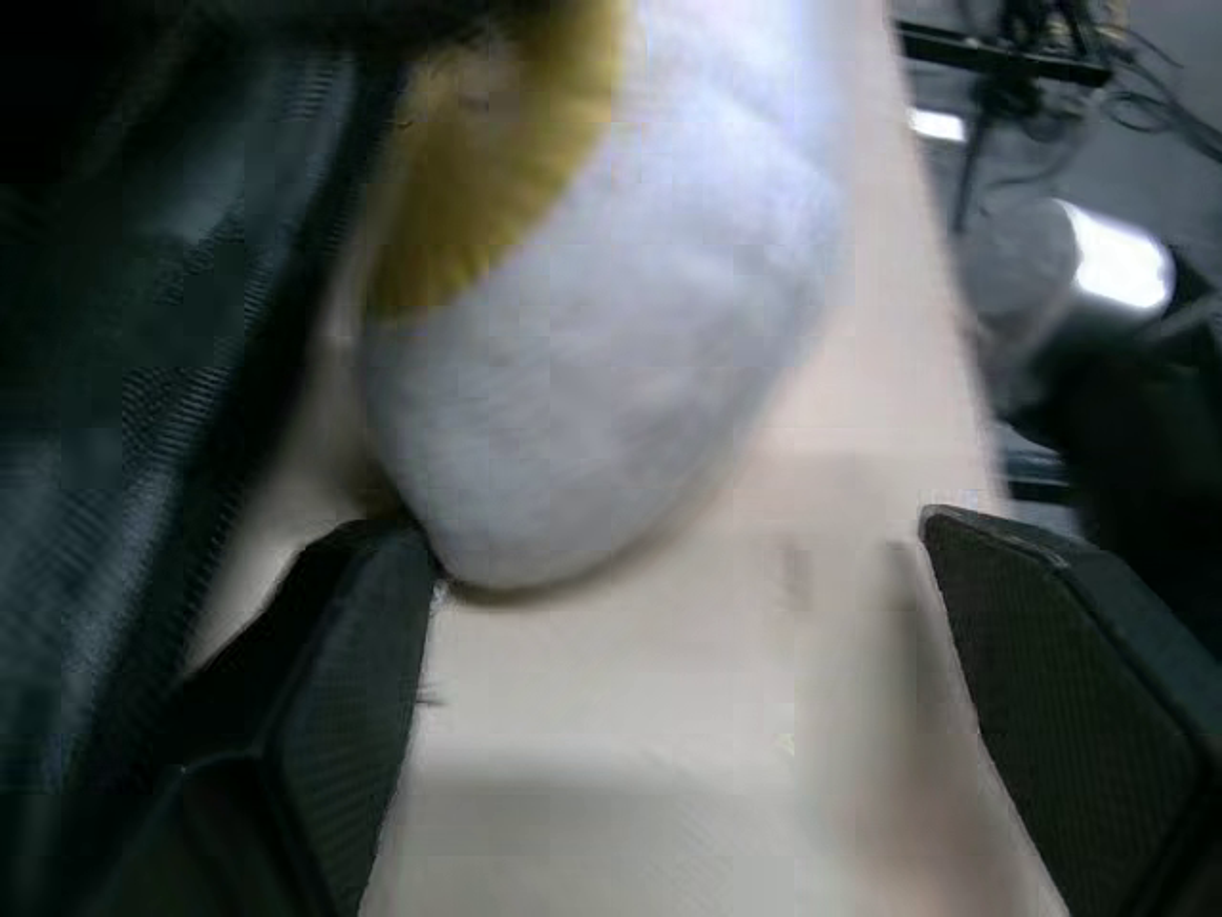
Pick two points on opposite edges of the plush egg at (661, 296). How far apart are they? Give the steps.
Physical size ≈ 4.8 cm
Edges: (367, 296), (823, 296)
Size in pixels = 823 - 367 = 456 px
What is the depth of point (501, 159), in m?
0.070
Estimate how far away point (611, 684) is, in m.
0.097
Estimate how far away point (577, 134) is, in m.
0.068
